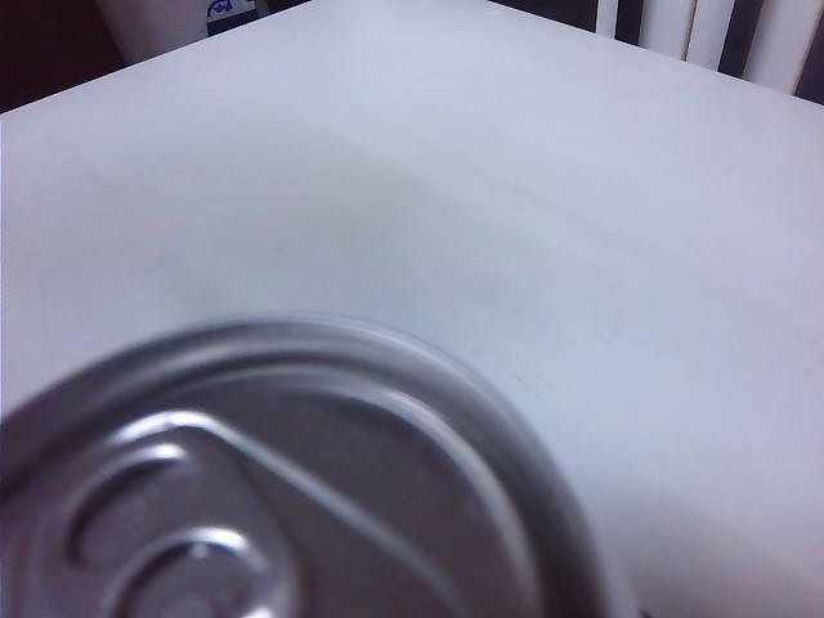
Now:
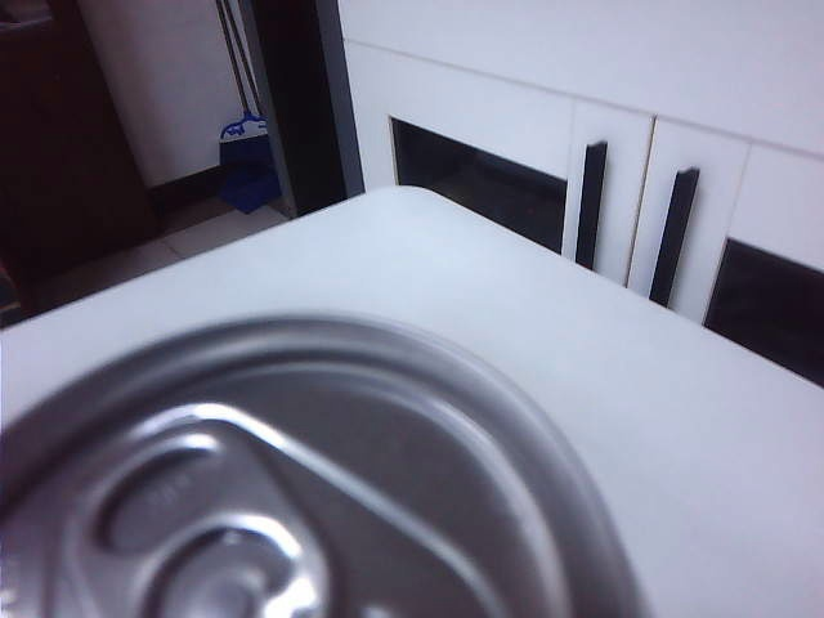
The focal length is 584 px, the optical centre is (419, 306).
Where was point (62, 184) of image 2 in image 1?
[40, 73]
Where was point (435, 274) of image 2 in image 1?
[426, 64]
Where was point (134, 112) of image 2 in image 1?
out of view
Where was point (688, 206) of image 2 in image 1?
out of view
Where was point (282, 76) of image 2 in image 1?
out of view
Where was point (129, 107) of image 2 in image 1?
out of view
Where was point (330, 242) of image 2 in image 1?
[290, 41]
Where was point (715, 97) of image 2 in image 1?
out of view
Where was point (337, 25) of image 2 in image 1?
out of view
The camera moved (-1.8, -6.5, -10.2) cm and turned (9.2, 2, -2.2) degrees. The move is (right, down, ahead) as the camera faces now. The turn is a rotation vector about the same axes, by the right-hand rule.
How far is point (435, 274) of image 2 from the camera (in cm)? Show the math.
In image 1: (426, 64)
Lens distortion: small
Corrected for the turn = (426, 64) rotated by (-9.2, -2, 2.2) degrees = (413, 168)
Parallax in y = 168 − 274 = -106 px
Pixels from centre = 168 − 306 = -138 px
Depth = (focal length × move down − pixels from centre × move ahead) / parallax = (584 × (-6.5) − (-138) × (-10.2)) / (-106) = (-3796 − 1407.6) / (-106) = -5203.6 / (-106) = 49.1 cm
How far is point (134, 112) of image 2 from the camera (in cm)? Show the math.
In image 1: out of view, so can't triangulate
Depth ≈ 209.6 cm
